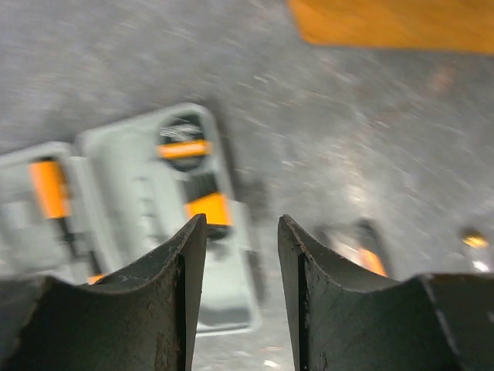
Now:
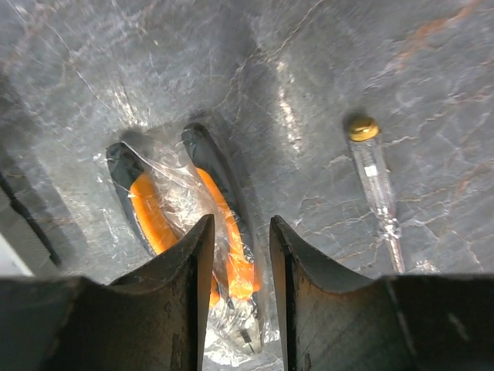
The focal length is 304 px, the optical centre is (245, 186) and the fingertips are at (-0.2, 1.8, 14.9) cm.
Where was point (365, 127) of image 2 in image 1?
[476, 238]
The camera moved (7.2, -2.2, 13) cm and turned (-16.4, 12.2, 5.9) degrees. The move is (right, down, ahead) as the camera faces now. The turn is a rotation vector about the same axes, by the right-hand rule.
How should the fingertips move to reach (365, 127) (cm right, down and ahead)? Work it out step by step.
Same point in image 1: (476, 238)
Lens distortion: small, but the point shifts too little to triangulate reliably
Depth by eye ≈ 14.2 cm
Right of the camera = (x - centre x) × depth / focal length = (365 - 245) × 14.2 / 304 = 5.6 cm
Down from the camera = (y - centre y) × depth / focal length = (127 - 186) × 14.2 / 304 = -2.8 cm
From the fingertips = (right, down, depth) - fingertips = (5.6, -2.8, 14.2) - (-0.2, 1.8, 14.9) = (5.8, -4.6, -0.7) cm
Would the fingertips close on that exact spot? no
